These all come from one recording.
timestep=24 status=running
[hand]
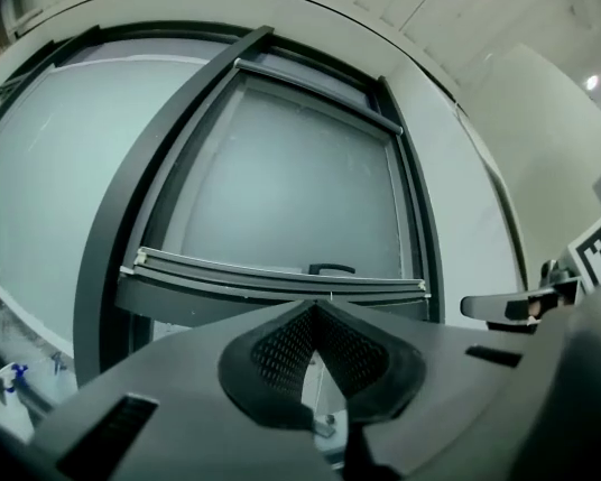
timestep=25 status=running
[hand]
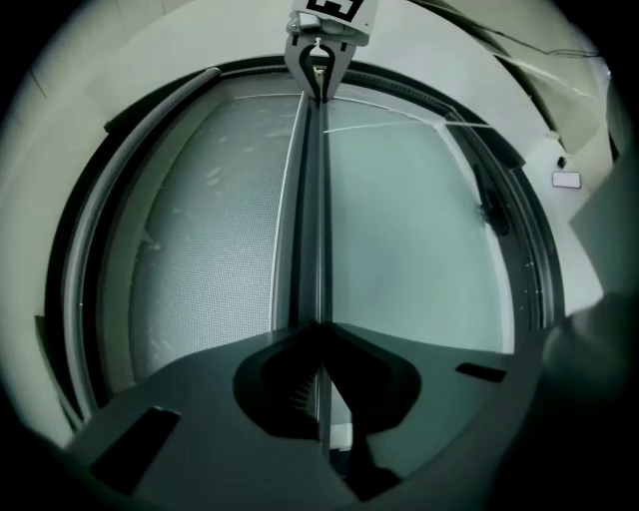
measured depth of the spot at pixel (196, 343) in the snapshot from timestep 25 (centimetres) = 13.6
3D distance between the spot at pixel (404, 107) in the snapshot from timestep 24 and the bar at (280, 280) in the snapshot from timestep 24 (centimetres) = 113.3
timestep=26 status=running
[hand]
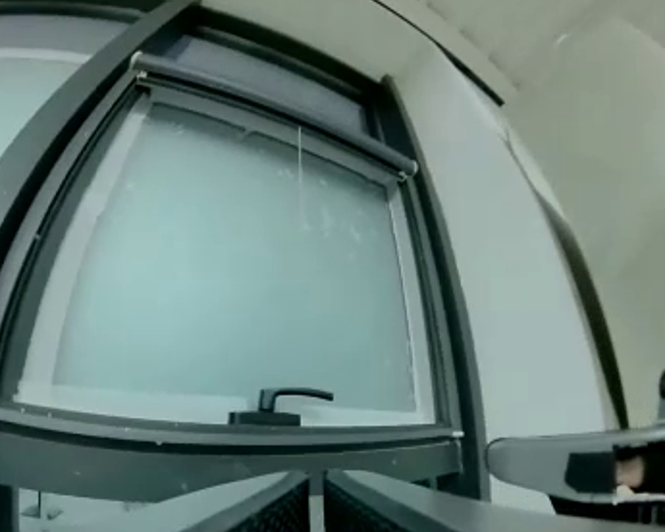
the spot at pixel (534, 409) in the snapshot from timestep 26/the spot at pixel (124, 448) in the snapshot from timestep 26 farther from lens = spot at pixel (534, 409) in the snapshot from timestep 26
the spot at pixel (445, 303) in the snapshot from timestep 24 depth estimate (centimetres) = 44.1
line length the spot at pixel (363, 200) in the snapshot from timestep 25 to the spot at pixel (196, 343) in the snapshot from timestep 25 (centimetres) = 28.1
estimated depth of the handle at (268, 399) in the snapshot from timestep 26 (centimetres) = 40.5
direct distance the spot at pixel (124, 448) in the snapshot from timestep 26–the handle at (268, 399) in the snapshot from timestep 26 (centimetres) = 21.7
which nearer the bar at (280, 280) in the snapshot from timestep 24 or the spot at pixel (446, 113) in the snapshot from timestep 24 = bar at (280, 280) in the snapshot from timestep 24
